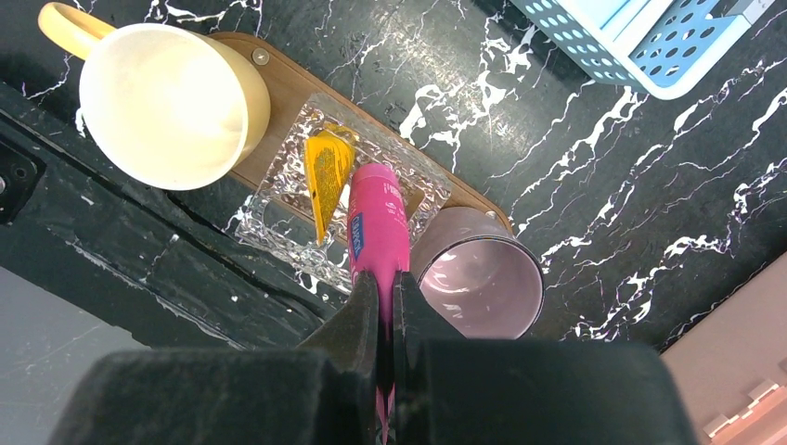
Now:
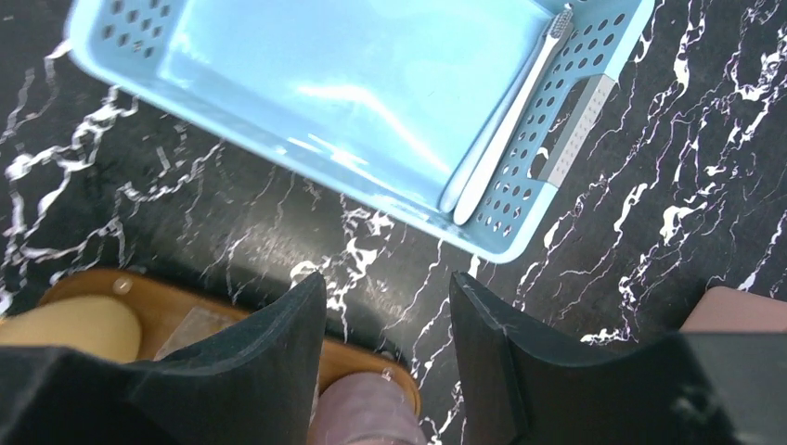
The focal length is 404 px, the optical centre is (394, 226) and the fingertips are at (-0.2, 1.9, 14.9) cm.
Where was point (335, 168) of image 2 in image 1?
out of view
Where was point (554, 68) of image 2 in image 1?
out of view
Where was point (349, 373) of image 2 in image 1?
[454, 206]
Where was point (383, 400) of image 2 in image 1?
[486, 225]
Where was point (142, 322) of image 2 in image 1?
[271, 100]
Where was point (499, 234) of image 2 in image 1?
[662, 73]
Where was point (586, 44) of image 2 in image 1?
out of view
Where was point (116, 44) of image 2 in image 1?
out of view
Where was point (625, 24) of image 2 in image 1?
out of view
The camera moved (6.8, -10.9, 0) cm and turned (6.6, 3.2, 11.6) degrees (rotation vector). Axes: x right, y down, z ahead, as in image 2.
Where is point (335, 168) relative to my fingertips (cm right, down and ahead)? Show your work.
In image 1: out of view, so can't triangulate
Estimated depth ≈ 30.3 cm
Right of the camera = (x − centre x) × depth ÷ focal length = (335 − 394) × 30.3 ÷ 404 = -4.4 cm
Down from the camera = (y − centre y) × depth ÷ focal length = (168 − 226) × 30.3 ÷ 404 = -4.4 cm
Offset = (right, down, depth) − fingertips = (-4.4, -4.4, 30.3) − (-0.2, 1.9, 14.9) = (-4.2, -6.3, 15.4) cm
Between the fingers? no
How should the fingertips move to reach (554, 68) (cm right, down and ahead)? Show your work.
In image 1: out of view, so can't triangulate
Estimated depth ≈ 32.2 cm
Right of the camera ≈ 12.9 cm
Down from the camera ≈ -12.8 cm
Offset = (right, down, depth) − fingertips = (12.9, -12.8, 32.2) − (-0.2, 1.9, 14.9) = (13.1, -14.7, 17.3) cm
Between the fingers? no
